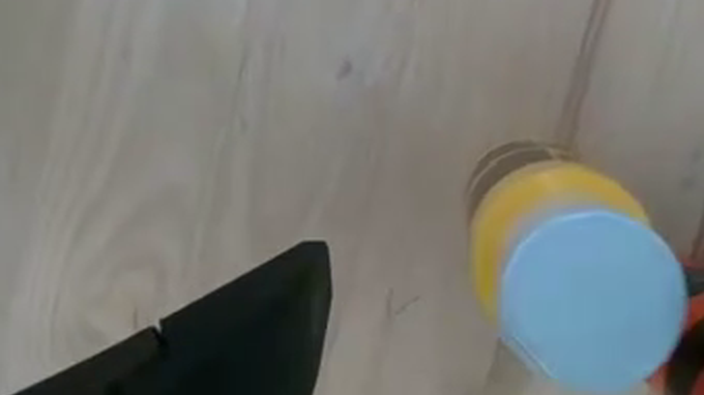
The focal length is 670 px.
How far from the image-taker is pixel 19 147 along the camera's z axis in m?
0.205

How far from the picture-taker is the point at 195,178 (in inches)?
7.84

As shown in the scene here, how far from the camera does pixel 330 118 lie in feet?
0.626

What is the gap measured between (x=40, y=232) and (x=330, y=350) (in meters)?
0.089

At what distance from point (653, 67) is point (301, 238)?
4.37 inches

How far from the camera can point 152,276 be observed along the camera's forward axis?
206 mm

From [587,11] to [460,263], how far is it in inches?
3.15

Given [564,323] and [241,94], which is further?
[241,94]

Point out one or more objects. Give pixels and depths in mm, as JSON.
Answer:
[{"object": "yellow bottle", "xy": [574, 274], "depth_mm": 89}]

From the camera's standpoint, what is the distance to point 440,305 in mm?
196

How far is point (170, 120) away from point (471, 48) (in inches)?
3.40

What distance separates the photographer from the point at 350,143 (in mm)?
191

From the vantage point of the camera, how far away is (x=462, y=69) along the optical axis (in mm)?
183

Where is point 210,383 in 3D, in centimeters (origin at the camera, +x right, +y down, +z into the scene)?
(-1.4, 1.9, 7.3)

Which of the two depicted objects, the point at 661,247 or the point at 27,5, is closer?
the point at 661,247

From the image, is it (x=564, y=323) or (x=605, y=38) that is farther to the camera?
(x=605, y=38)

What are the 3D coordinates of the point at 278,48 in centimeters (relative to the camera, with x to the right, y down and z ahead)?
(-2.0, -4.2, 18.9)

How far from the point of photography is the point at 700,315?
5.62 inches
